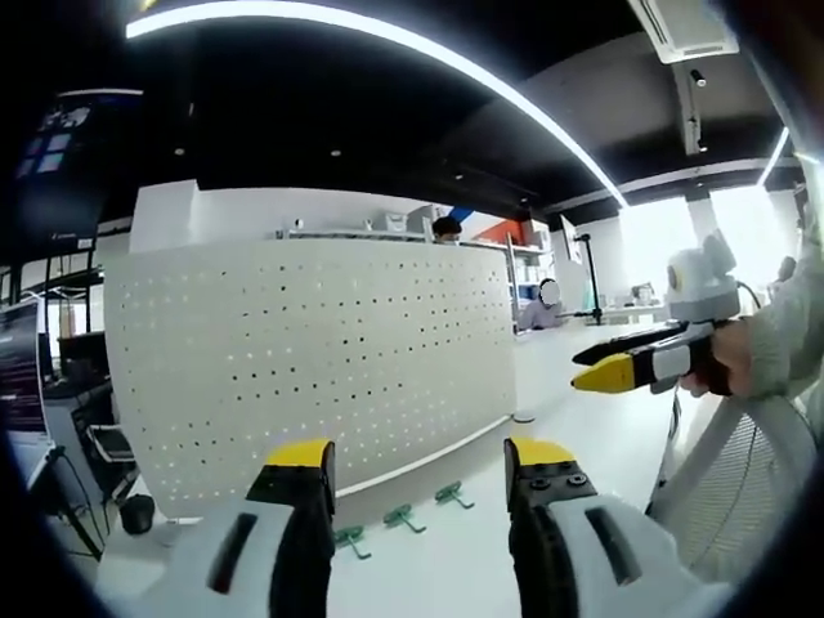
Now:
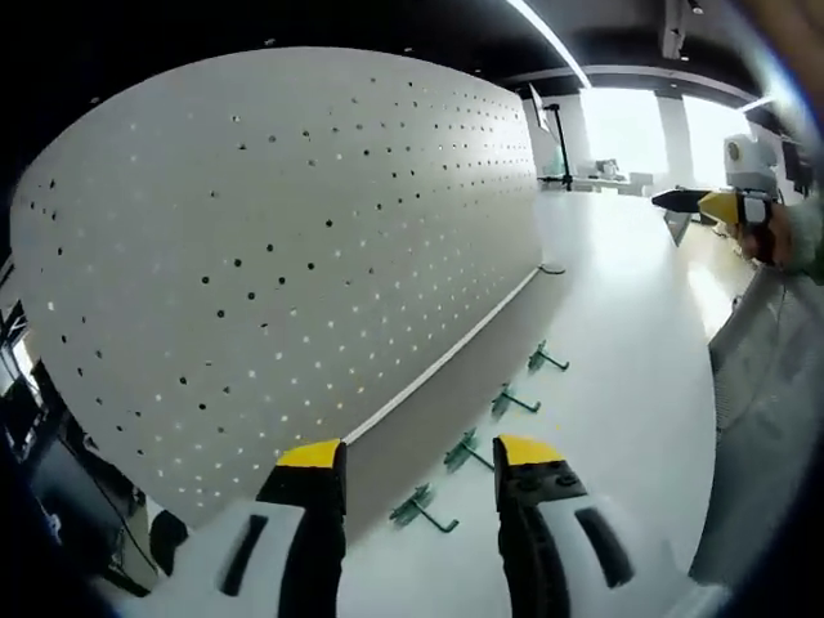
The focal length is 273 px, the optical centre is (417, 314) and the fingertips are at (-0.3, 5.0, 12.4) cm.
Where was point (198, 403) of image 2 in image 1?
[213, 439]
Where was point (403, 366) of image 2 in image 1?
[368, 464]
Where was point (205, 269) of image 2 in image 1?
[235, 371]
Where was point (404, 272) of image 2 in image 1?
[375, 401]
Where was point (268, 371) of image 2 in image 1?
[260, 439]
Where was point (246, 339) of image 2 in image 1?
[253, 416]
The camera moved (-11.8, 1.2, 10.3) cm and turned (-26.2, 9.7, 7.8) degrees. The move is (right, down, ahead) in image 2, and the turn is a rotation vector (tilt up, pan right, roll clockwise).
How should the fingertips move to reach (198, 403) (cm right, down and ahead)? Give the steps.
Match in image 1: (213, 439)
Lens distortion: too large to triangulate
Estimated depth ≈ 14.3 cm
Right of the camera ≈ -15.9 cm
Down from the camera ≈ 6.5 cm
Offset = (right, down, depth) - fingertips = (-15.9, 6.5, 14.3) - (-0.3, 5.0, 12.4) = (-15.6, 1.5, 1.9) cm
If I closed now, would that point be between the fingertips? no
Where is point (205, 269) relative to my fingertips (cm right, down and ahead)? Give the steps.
Match in image 1: (235, 371)
Lens distortion: too large to triangulate
Estimated depth ≈ 13.6 cm
Right of the camera ≈ -13.7 cm
Down from the camera ≈ -2.9 cm
Offset = (right, down, depth) - fingertips = (-13.7, -2.9, 13.6) - (-0.3, 5.0, 12.4) = (-13.4, -7.9, 1.2) cm
If I closed now, would that point be between the fingertips? no
